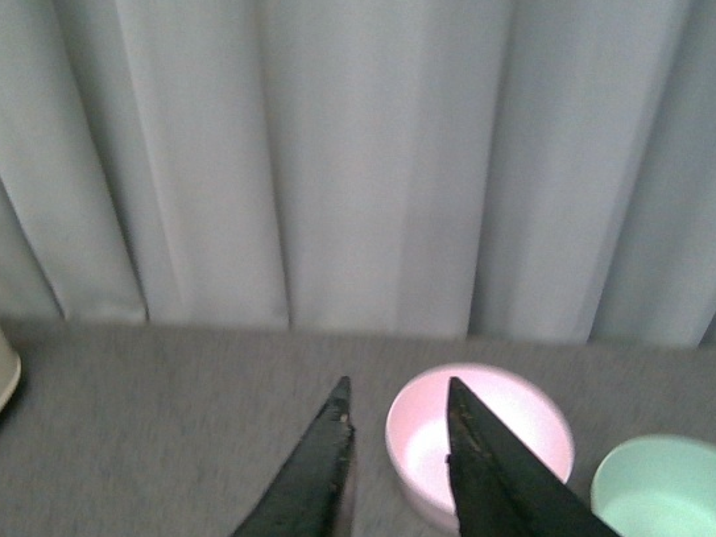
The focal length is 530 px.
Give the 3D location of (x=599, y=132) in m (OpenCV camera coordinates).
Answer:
(0.175, -0.098, 0.384)

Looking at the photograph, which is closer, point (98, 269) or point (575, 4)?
point (575, 4)

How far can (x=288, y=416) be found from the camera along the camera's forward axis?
0.428 metres

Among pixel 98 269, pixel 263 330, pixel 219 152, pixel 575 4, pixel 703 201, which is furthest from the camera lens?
pixel 263 330

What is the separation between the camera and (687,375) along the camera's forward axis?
464 mm

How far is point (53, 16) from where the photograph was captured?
1.193ft

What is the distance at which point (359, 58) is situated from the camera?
36.3 cm

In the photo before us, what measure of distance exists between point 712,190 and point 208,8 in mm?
408

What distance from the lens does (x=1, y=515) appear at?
358 mm

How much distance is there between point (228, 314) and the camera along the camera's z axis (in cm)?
50.9

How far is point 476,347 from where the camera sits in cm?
49.8

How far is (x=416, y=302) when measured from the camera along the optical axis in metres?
0.482

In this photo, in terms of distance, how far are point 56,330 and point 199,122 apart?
0.290m

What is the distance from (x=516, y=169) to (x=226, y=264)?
26.2 cm

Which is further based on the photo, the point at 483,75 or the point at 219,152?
the point at 219,152

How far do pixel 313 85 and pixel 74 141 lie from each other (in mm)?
192

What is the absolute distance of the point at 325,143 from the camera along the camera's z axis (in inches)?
16.20

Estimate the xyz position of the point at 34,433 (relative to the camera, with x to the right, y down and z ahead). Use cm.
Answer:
(-26.3, 13.4, 41.6)

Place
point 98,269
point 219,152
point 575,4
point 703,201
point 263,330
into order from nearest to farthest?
1. point 575,4
2. point 219,152
3. point 703,201
4. point 98,269
5. point 263,330

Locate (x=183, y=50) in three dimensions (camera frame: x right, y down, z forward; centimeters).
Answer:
(-11.8, -14.8, 35.4)

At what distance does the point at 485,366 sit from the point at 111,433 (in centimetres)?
32.3

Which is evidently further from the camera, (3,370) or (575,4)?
(3,370)

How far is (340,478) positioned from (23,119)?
41.2 cm
